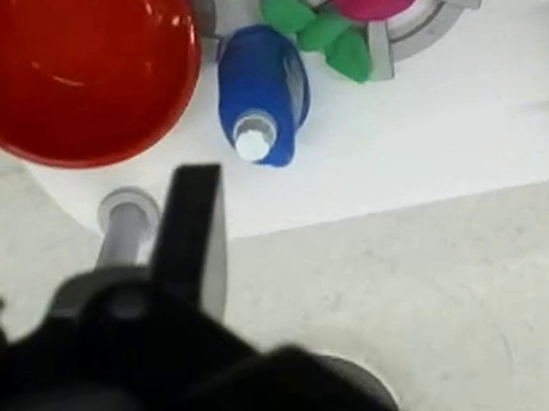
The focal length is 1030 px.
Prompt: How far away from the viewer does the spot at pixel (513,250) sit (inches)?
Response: 47.2 inches.

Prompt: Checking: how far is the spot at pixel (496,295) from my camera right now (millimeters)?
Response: 1227 millimeters.

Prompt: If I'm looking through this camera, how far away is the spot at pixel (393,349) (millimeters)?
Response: 1275 millimeters.

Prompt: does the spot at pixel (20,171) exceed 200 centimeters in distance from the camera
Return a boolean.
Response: False

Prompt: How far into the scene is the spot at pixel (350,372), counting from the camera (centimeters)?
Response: 128.0 centimeters.

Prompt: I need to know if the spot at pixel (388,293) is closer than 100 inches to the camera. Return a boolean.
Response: True

